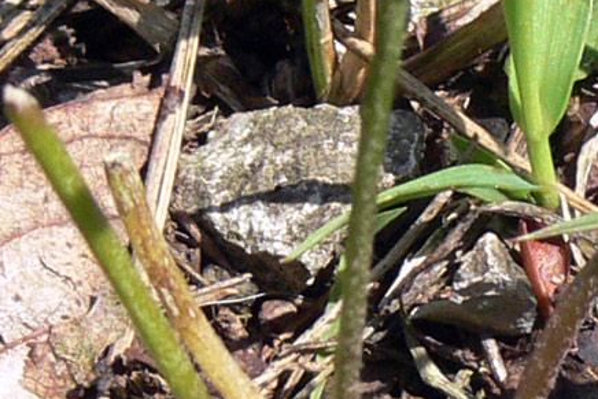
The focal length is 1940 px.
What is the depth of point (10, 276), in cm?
20.2
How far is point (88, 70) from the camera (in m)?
0.221
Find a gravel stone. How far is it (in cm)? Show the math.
Pixel: (284, 184)
Edge pixels: (189, 217), (420, 125)
Size in pixels = √((420 − 189)² + (217 − 125)²) = 249 px
True size ≈ 2.6 cm
Distance from the camera = focal length × true size ÷ size in pixels = 1940 × 2.6 ÷ 249 = 20.3 cm
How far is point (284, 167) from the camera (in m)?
0.204
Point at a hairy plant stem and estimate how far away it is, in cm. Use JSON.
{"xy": [161, 346], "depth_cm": 15.5}
